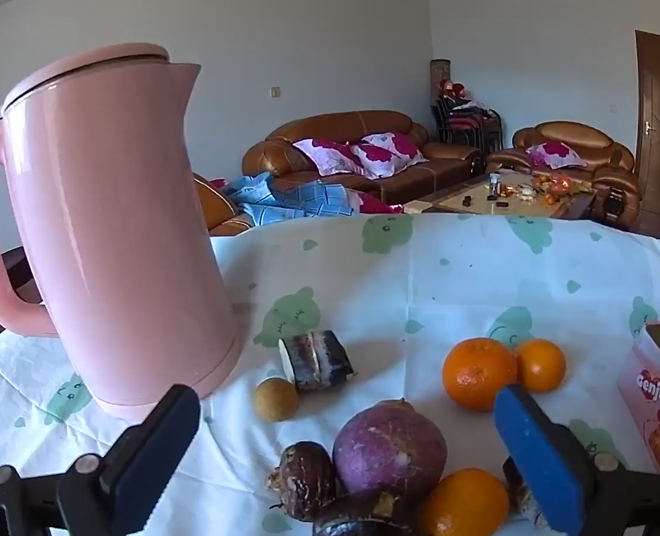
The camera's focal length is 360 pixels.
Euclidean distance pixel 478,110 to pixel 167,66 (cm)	415.3
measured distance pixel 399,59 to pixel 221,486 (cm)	427.4
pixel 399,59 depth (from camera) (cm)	351.8
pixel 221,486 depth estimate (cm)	15.8
